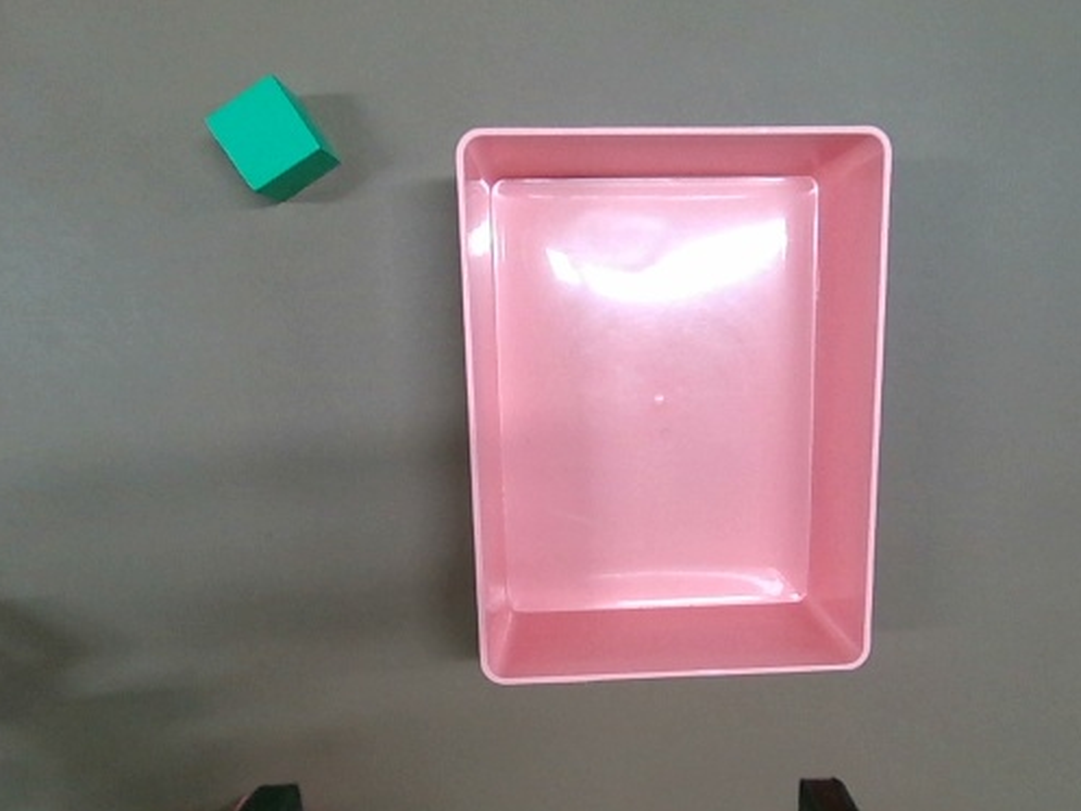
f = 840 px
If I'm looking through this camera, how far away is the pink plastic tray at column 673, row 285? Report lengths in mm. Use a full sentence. Seen from the camera, the pink plastic tray at column 673, row 285 lies at a depth of 565 millimetres.
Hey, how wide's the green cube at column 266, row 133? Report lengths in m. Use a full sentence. The breadth of the green cube at column 266, row 133 is about 0.053 metres.
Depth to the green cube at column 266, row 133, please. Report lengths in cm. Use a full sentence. The green cube at column 266, row 133 sits 48.8 centimetres from the camera.
